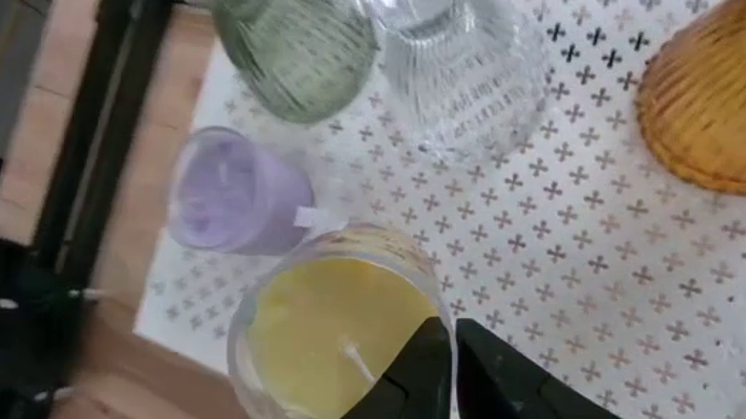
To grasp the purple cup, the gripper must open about six centimetres.
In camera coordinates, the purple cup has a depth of nineteen centimetres.
